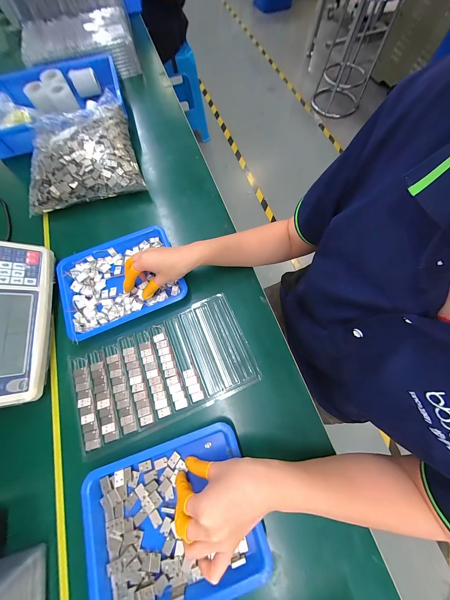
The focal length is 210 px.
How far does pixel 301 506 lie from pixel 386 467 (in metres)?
0.128

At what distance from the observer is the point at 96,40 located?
0.606 meters

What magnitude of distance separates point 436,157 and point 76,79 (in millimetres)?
862

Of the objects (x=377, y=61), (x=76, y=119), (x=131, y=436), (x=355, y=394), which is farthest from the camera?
(x=377, y=61)

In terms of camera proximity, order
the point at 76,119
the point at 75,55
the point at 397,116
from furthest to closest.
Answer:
the point at 75,55 → the point at 76,119 → the point at 397,116

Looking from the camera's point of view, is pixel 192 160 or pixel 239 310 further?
pixel 192 160

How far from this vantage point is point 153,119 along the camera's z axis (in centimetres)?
61.6

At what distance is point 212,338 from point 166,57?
171.7cm

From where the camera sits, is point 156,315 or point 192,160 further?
point 192,160

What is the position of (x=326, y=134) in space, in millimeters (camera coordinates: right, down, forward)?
(854, -1397, 1728)

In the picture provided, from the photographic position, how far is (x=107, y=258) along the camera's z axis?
41.4 centimetres

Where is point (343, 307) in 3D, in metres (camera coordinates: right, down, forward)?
(0.134, 0.009, 0.237)

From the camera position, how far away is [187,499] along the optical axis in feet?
0.806

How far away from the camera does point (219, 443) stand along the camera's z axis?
31.4 centimetres

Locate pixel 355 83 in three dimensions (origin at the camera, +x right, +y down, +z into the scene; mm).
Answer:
(1090, -1817, 1713)

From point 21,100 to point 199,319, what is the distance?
0.805 metres

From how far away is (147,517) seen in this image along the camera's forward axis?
0.927ft

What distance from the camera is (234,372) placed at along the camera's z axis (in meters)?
0.345

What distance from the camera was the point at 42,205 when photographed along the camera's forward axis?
0.434 meters

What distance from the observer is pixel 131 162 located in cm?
45.0

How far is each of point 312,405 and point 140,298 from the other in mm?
347

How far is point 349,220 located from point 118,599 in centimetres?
52.1

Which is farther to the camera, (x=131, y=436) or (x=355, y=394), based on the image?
(x=131, y=436)
